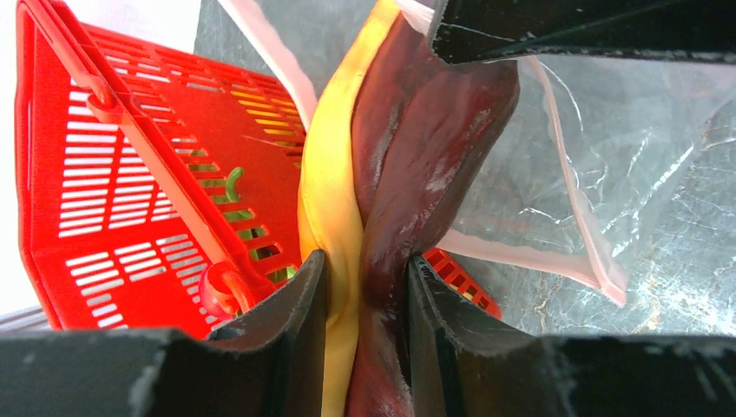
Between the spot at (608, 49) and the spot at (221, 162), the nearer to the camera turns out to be the spot at (608, 49).
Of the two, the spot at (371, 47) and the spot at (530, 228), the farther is the spot at (530, 228).
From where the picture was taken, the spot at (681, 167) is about 26 cm away.
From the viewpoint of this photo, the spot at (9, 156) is 51 cm away.
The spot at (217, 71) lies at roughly 38 cm from the camera.
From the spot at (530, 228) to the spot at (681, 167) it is 11 cm.
